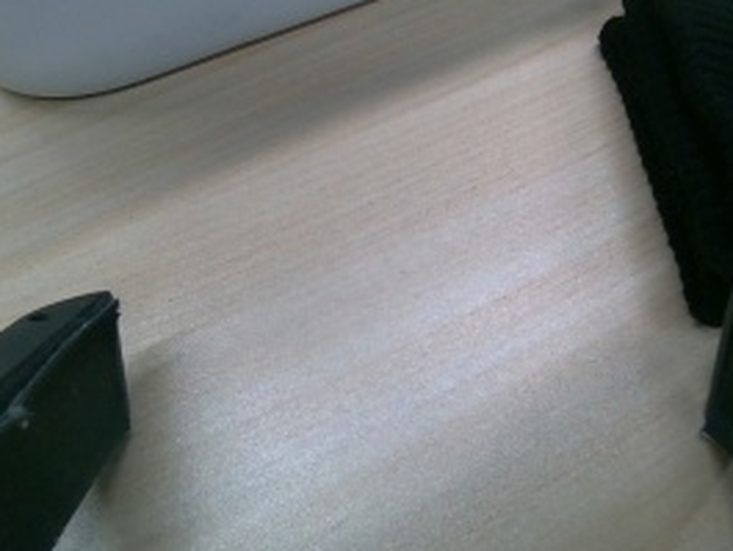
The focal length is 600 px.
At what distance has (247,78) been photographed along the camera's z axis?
5.06 inches

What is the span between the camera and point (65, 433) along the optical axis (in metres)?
0.068

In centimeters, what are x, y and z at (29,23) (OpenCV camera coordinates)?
(-5.9, -4.4, 10.4)

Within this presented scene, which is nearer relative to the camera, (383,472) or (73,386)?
(73,386)

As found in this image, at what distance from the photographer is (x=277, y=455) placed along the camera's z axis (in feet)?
0.308

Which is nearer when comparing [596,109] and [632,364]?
[632,364]

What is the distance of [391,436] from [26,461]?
0.053 m

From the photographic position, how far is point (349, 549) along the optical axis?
0.289 ft

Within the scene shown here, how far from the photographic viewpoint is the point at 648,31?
0.124m

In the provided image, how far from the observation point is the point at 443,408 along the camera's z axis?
98 millimetres

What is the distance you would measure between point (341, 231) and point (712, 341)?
68 mm

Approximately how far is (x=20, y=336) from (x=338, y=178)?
0.212 ft

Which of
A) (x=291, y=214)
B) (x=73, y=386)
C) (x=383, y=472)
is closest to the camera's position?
(x=73, y=386)

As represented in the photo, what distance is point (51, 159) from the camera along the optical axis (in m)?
0.118

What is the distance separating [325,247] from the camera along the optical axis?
110 millimetres

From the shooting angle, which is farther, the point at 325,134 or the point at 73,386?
the point at 325,134

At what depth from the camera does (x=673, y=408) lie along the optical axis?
98mm

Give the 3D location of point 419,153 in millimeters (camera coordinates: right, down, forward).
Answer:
(10, -24, 120)

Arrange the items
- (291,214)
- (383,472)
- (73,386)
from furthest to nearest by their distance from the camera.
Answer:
(291,214), (383,472), (73,386)

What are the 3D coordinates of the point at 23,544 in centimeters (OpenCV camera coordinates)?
(-3.5, 2.8, 6.1)

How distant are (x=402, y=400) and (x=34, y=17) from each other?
0.300 ft

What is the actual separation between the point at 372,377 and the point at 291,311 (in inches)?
0.72

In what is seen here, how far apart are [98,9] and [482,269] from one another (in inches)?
3.27
